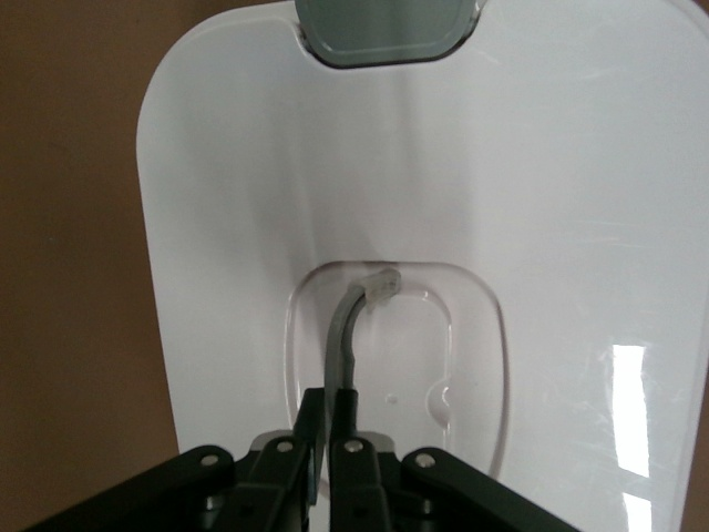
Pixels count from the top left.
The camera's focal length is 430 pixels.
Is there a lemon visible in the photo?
No, there is no lemon visible in the photo.
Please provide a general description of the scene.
A glossy white plastic object with rounded corners rests against a plain brown surface, with a grey-green piece set into its top edge. Black gripper fingers reach in from the bottom of the view, near a grey, curved item positioned over a recessed area in the white plastic. Bright reflections appear on the right side of the white surface.
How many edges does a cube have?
Twelve edges
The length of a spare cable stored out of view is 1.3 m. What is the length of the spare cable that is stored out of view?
The spare cable is 1.3 m long.
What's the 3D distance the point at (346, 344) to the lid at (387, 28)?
Approximately 6.2 in.
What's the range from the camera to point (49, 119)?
Somewhere near 12.7 in.
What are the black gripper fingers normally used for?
They are normally used for grasping and holding objects.
